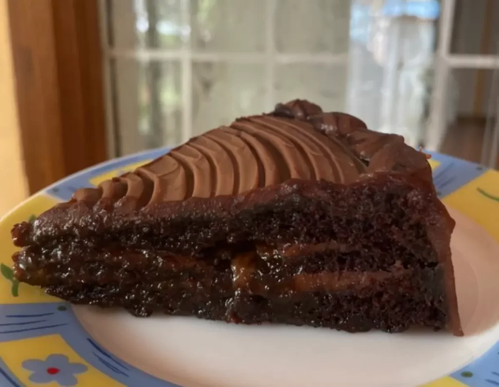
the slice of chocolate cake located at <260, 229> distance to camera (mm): 236
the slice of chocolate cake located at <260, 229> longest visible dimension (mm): 125
